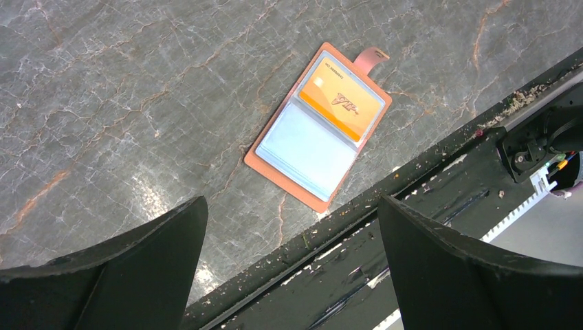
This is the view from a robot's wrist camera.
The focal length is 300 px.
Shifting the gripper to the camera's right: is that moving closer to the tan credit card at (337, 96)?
Yes

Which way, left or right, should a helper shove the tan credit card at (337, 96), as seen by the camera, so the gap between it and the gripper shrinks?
Left

